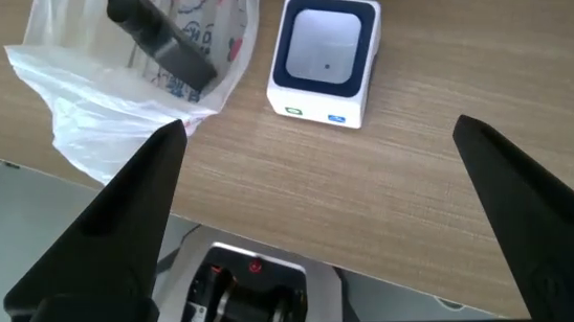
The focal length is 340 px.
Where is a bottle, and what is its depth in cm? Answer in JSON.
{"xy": [160, 37], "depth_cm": 31.4}
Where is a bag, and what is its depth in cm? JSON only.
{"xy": [93, 117], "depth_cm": 32.4}
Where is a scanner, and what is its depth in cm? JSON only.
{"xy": [322, 49], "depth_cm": 32.5}
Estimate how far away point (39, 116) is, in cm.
44.6
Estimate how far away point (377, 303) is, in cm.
99.9
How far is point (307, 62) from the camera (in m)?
0.327
